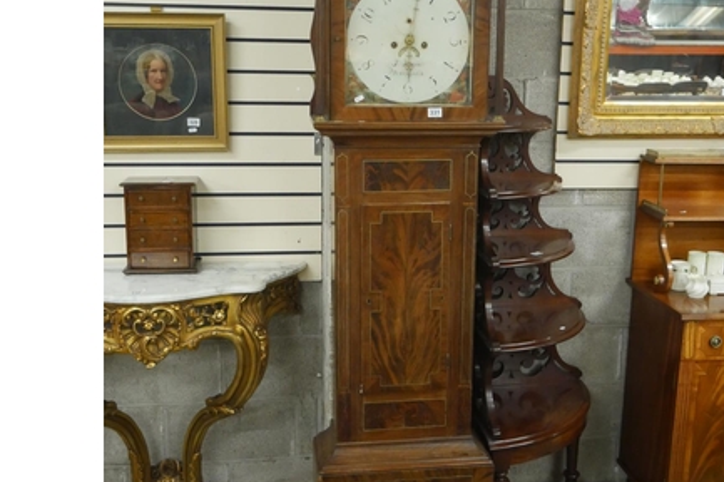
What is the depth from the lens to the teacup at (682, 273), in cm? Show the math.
Opposite edges: (680, 259), (680, 292)
True size parallel to the image plane ≈ 12.6 cm
Size in the image = 292 − 259 = 33 px
Focal length ≈ 780 px
Depth = focal length × true size / size in the image = 780 × 12.6 / 33 = 297.8 cm
